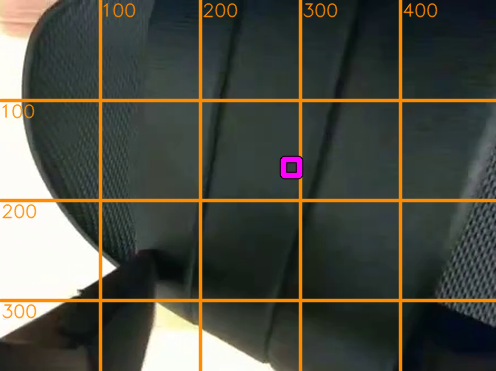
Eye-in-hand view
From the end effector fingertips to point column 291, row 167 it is 1.7 inches.
